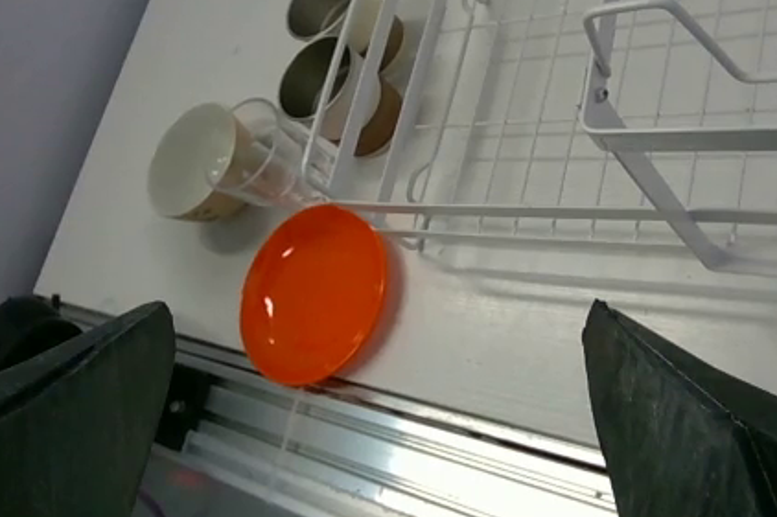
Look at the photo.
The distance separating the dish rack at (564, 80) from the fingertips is 0.434m.
